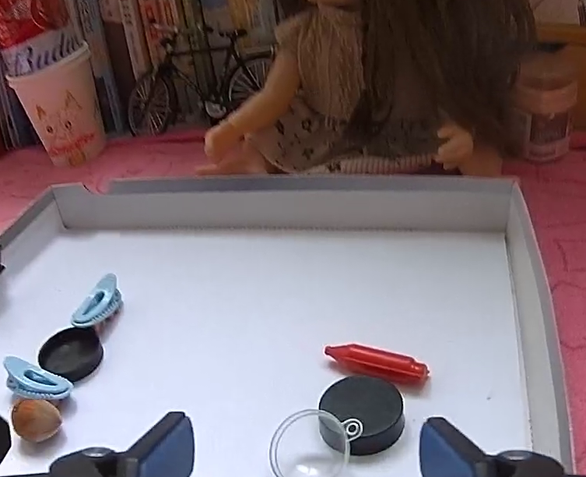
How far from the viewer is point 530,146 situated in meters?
0.39

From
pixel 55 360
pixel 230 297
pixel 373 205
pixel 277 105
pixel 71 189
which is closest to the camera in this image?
pixel 55 360

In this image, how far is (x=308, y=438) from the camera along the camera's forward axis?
8.63 inches

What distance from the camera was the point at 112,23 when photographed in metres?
0.51

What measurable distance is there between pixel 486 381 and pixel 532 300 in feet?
0.14

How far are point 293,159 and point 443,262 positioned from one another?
0.520 feet

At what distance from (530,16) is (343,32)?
12.3cm

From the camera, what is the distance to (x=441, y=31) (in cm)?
31.6

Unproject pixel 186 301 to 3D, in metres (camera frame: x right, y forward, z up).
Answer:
(-0.057, 0.303, -0.033)

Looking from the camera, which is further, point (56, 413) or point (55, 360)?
point (55, 360)

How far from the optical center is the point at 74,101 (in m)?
0.47

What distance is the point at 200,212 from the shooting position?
0.36 m

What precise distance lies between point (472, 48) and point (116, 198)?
24.3 cm

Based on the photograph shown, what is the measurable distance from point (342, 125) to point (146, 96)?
21.5 centimetres

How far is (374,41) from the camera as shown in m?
0.34

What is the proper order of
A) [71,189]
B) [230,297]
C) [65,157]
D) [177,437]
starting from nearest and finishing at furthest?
1. [177,437]
2. [230,297]
3. [71,189]
4. [65,157]

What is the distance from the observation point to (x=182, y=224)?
1.199ft

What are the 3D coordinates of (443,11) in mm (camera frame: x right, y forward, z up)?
(85, 307, 131)

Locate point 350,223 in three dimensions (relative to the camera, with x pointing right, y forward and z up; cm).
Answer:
(3.4, 33.9, 0.9)

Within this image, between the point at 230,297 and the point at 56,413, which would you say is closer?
the point at 56,413

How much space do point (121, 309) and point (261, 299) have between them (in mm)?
77

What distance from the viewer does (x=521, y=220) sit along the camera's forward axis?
0.28 m
